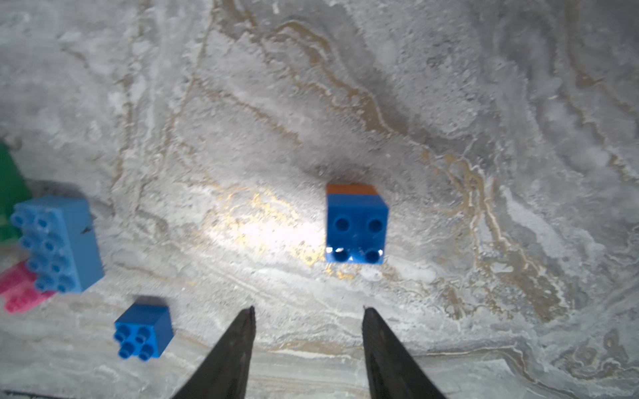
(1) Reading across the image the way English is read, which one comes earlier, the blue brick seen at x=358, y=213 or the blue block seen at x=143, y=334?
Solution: The blue block
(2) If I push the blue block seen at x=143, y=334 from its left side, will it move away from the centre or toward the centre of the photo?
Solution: Toward the centre
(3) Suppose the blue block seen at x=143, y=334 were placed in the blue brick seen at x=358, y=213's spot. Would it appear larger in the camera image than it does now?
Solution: Yes
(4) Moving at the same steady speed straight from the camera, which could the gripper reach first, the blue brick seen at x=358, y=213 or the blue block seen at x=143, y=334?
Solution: The blue brick
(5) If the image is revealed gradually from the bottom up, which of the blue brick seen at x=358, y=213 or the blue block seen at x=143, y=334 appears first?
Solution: The blue block
